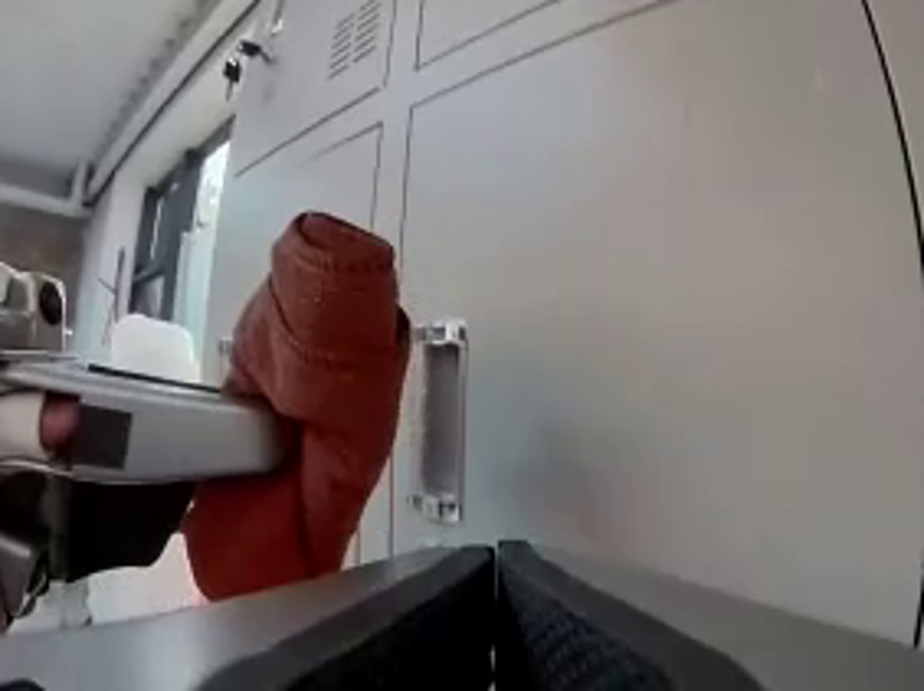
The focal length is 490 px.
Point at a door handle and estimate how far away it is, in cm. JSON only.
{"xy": [440, 420], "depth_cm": 26.1}
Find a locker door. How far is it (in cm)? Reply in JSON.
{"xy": [696, 316], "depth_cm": 18.6}
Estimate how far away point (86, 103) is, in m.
2.553
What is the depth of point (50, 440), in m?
0.122
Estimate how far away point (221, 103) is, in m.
2.248
